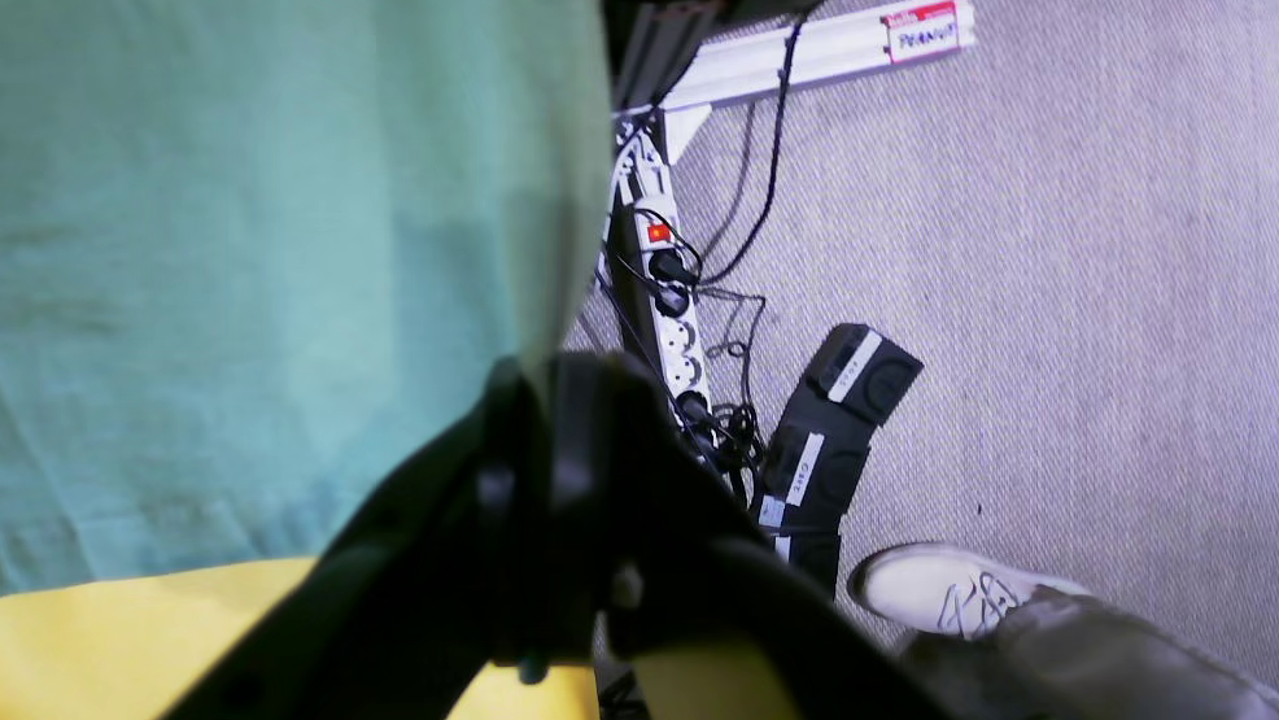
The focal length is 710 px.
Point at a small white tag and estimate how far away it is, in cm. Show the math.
Position in the image: (873, 337)
Opposite edges: (832, 399), (876, 334)
Size in the image = sqrt((876 - 832)^2 + (399 - 334)^2) = 78 px
True size: about 9.9 cm
Depth = focal length * true size / size in the image = 710 * 9.9 / 78 = 90.1 cm
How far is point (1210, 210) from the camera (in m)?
0.905
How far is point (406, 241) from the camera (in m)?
0.170
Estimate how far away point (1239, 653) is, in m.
1.026
